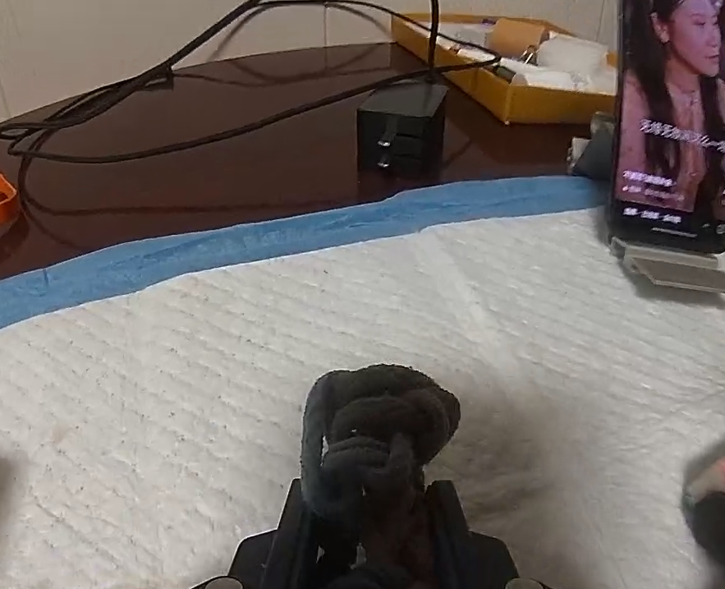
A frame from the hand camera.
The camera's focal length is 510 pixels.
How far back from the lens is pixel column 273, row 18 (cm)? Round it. 51 cm
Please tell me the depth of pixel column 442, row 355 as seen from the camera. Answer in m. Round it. 0.17 m
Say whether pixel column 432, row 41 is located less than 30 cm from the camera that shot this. No
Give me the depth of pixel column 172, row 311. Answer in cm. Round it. 19 cm
